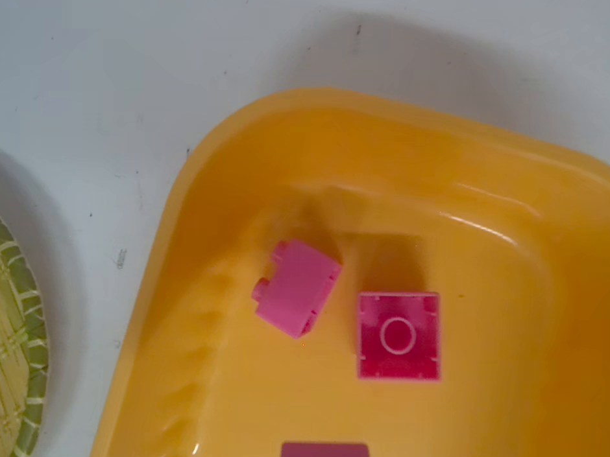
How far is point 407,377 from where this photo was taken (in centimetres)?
16.4

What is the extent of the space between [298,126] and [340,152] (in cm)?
2.4

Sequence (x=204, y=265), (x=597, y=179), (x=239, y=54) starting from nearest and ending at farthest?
(x=597, y=179)
(x=204, y=265)
(x=239, y=54)

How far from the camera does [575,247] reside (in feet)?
0.53

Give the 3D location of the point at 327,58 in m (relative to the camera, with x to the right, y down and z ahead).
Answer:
(0.011, -0.075, 0.209)

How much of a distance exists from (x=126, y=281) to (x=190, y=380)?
0.187 feet

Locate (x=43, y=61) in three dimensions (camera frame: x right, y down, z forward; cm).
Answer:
(-13.3, -7.9, 22.6)

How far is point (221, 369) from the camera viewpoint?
19.5 cm

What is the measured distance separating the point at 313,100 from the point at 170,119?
10.3cm

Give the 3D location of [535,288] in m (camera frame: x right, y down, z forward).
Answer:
(0.097, 0.024, 0.183)

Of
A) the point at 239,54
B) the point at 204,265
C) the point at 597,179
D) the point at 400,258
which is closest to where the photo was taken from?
the point at 597,179

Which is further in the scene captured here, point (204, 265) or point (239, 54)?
point (239, 54)

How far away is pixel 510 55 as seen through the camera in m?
0.20

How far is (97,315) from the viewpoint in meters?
0.21

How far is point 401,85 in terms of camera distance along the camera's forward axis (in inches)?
8.01

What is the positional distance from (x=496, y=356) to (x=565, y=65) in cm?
12.4

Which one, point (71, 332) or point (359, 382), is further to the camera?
point (71, 332)

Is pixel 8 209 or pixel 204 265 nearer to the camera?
pixel 204 265

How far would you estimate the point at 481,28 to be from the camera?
0.20 m

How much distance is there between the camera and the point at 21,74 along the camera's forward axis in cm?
22.7

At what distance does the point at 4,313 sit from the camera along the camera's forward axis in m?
0.20

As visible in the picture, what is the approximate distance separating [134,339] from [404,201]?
0.12 metres

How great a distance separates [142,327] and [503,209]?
0.14 metres
